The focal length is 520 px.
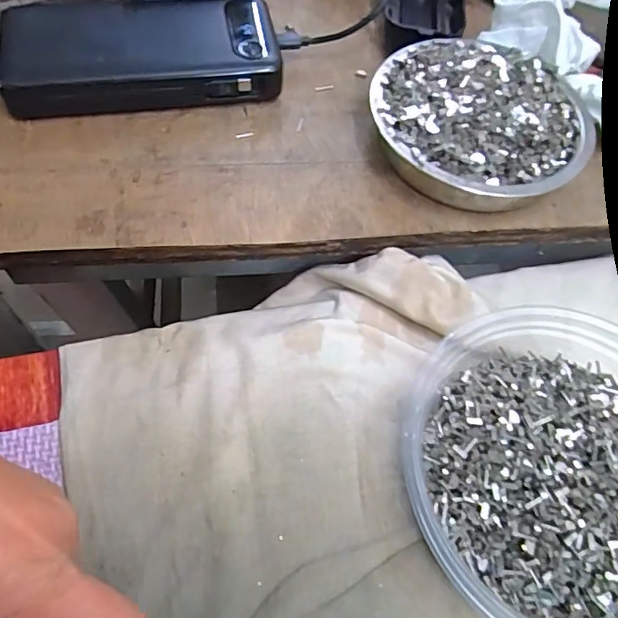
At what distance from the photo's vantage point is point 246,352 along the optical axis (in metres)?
0.267

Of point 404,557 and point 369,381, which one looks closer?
point 404,557

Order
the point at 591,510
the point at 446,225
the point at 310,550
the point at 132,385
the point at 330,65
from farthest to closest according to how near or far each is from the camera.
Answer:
1. the point at 330,65
2. the point at 446,225
3. the point at 132,385
4. the point at 310,550
5. the point at 591,510

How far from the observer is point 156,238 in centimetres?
26.4

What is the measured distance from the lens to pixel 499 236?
0.953 feet

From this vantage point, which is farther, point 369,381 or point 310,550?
point 369,381

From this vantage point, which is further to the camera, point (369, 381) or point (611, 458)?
point (369, 381)

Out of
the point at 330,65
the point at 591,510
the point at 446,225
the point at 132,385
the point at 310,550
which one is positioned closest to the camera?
the point at 591,510

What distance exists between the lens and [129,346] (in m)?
0.268

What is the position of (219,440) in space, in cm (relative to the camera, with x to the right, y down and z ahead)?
(-4.1, 6.0, 24.0)

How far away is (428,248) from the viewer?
0.962ft

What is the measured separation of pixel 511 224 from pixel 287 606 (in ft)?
0.716

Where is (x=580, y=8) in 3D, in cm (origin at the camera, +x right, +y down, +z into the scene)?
(17.8, -19.7, 34.3)

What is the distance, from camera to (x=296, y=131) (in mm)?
308

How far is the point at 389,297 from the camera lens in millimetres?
284

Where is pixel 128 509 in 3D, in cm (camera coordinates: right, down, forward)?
(-7.7, 8.5, 22.3)

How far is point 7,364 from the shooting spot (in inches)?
10.30

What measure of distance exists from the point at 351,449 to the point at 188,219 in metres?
0.142

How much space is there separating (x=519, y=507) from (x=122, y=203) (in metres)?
0.233

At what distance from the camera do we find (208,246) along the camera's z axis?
0.871 feet

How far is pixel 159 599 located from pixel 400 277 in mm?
185

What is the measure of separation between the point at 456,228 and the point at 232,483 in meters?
0.174

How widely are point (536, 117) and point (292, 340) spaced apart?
18.6 cm
